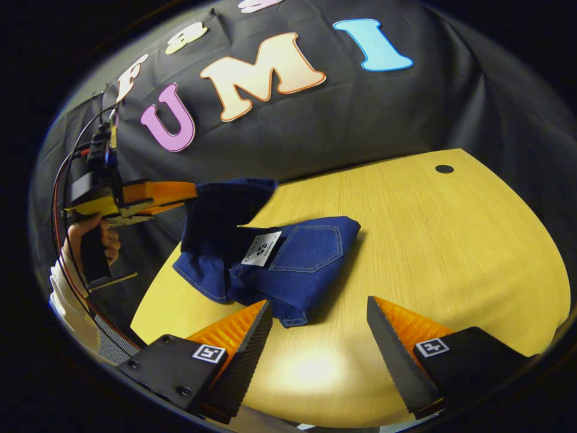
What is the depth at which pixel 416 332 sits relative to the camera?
71 mm

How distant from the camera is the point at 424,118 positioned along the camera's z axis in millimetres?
409

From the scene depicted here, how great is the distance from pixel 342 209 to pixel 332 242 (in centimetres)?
18.6

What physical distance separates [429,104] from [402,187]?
1.082 ft

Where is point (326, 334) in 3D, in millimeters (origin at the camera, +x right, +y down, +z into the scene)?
(48, 191, 223)

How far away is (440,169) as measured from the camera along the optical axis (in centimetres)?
41.7

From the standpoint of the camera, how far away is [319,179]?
64.3 centimetres

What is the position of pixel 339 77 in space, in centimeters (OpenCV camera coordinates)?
(12.2, -45.1, 39.6)

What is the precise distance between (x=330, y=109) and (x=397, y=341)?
60.5 cm

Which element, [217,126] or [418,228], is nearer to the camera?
[418,228]

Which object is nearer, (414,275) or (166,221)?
(414,275)

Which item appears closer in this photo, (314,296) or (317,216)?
(314,296)

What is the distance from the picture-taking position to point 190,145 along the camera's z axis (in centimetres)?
64.3

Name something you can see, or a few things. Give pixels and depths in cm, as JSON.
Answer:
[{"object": "yellow table", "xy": [460, 240], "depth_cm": 23.9}, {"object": "jeans", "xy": [292, 258], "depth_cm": 32.1}]

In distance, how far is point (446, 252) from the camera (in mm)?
239

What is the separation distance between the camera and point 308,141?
1.870 ft

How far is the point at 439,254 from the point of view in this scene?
0.804 ft

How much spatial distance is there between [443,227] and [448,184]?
185mm
